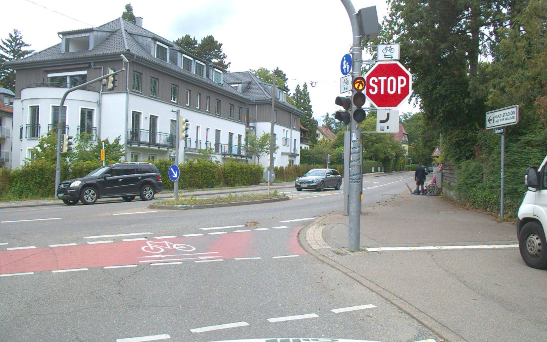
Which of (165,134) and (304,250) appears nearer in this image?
(304,250)

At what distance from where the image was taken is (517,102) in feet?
44.3

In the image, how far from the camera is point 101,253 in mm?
8231

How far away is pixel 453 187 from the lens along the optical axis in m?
21.0

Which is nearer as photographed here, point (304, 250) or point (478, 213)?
point (304, 250)

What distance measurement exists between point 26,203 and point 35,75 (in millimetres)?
20237

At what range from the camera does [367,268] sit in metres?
7.25

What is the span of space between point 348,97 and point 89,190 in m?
15.4

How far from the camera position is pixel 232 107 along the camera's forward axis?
51.5 meters

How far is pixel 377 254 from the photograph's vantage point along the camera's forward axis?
851cm

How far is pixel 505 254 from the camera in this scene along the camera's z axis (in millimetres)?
8546

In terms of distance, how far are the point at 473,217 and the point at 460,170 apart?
4390 millimetres

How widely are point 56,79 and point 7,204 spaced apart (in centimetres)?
1915

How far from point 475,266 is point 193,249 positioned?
4991 millimetres

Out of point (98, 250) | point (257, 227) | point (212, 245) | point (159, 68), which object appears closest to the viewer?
point (98, 250)

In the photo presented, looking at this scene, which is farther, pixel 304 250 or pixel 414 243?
pixel 414 243

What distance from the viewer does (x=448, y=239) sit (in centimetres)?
1016

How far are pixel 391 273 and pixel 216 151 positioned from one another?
137ft

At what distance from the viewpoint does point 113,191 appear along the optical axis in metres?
21.7

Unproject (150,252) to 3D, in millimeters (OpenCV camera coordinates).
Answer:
(-2334, 1467, 8427)

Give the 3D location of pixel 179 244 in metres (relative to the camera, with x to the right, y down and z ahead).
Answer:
(-1.97, 1.46, 9.19)

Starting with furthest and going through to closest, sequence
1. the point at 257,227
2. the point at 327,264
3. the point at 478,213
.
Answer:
the point at 478,213
the point at 257,227
the point at 327,264

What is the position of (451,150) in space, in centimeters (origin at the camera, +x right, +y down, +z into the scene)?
(758, -72, 2014)
